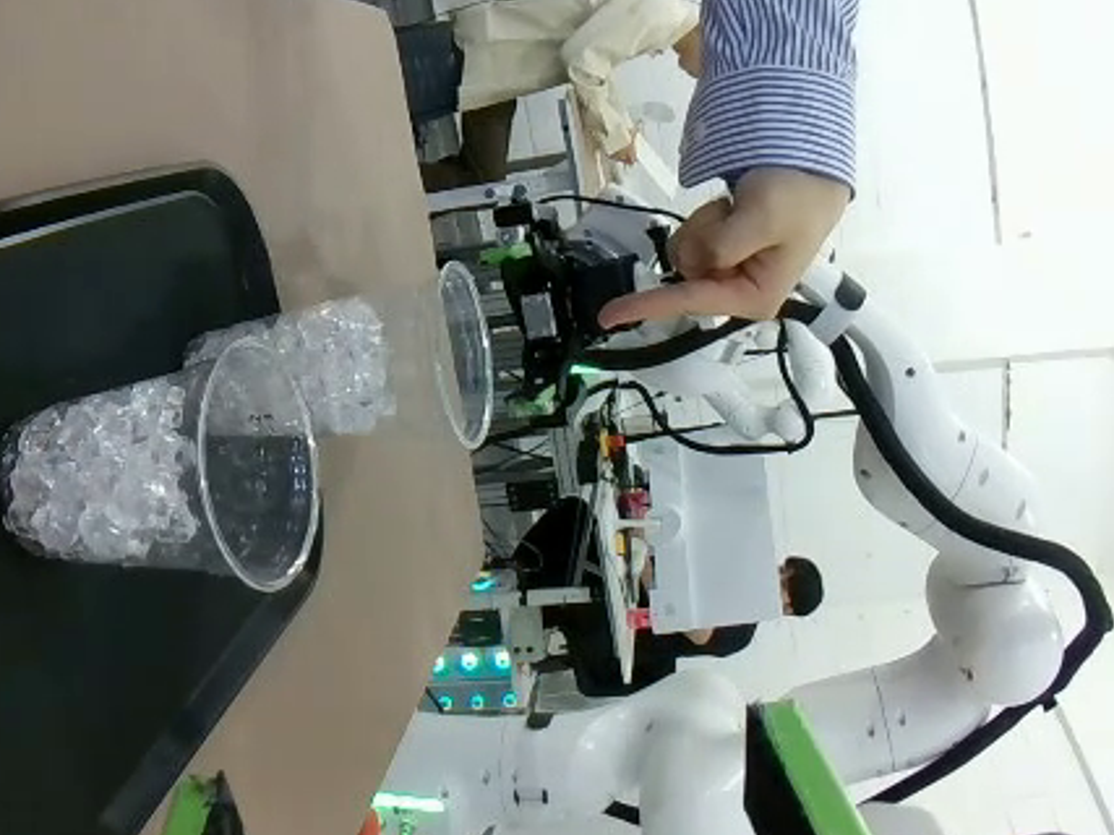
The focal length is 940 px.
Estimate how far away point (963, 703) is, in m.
0.76
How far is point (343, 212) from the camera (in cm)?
70.2
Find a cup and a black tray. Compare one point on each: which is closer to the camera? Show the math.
Cup: at (178, 470), depth ~ 30.8 cm
Black tray: at (61, 684), depth ~ 37.2 cm
Depths: 30.8 < 37.2
Closer to the camera: cup
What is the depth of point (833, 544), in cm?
438.4
